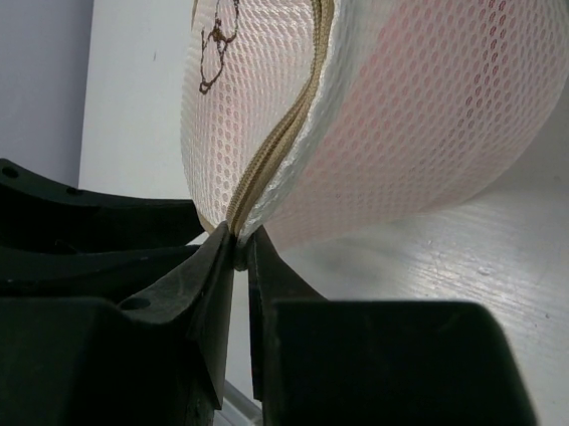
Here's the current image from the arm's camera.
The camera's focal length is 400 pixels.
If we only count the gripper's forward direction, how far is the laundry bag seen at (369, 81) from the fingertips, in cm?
1.8 centimetres
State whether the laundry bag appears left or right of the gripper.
right
